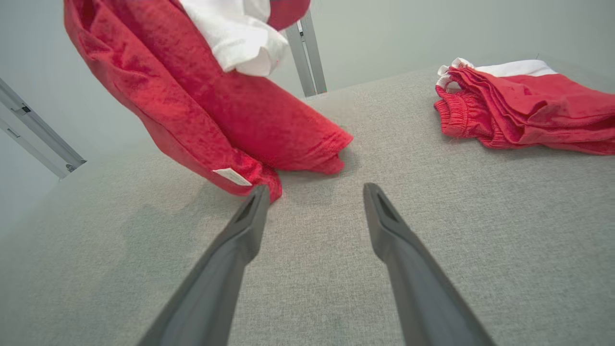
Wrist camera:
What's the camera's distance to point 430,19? 0.632 m
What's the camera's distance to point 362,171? 0.263 m
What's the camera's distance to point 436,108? 0.294 m
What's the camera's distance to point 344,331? 0.170 m
